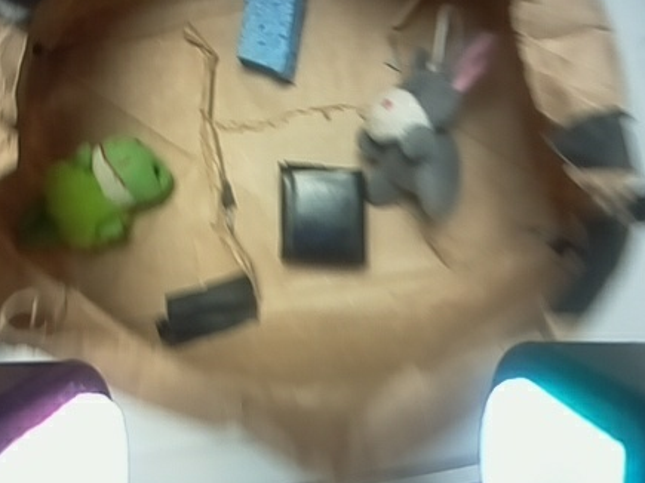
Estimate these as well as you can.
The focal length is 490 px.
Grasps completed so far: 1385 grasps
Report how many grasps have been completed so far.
1385 grasps

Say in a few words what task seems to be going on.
Picking items from a paper bag

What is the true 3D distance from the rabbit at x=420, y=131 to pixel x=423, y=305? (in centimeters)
8.9

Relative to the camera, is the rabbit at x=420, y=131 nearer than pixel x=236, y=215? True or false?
true

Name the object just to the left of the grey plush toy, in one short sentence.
A black, square, wallet-like object is just to the left of the grey plush toy.

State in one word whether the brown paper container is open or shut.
Open

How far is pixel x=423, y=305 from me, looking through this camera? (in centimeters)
24.8

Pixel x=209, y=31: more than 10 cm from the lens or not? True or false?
true

